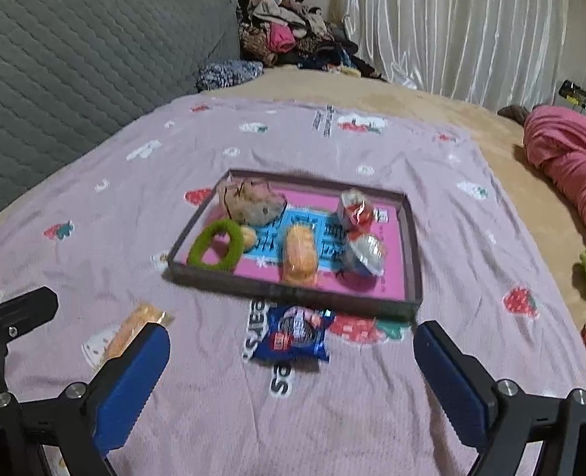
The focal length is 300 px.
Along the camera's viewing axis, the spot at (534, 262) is 39 cm out.
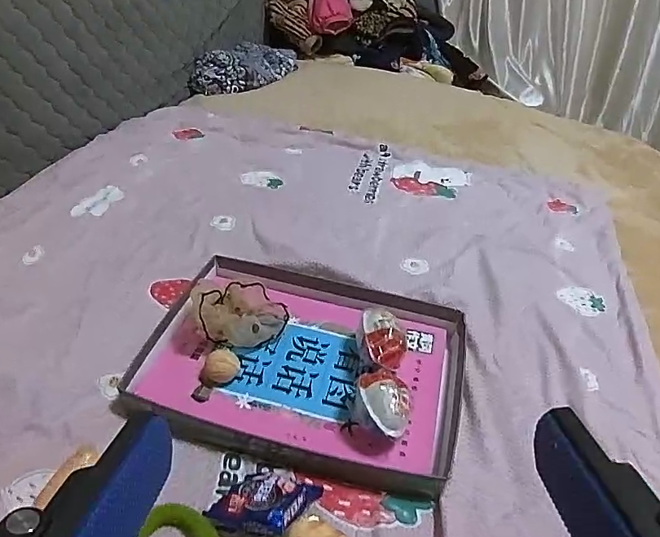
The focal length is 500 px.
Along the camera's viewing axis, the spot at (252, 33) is 162 cm out.
